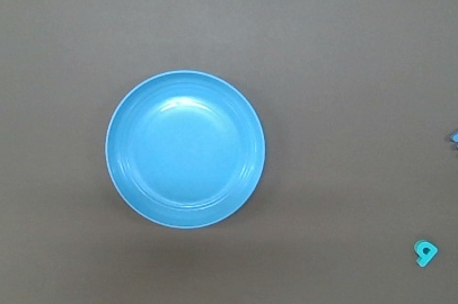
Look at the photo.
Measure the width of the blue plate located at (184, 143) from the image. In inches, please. around 8 in
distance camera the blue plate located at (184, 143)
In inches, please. around 22 in
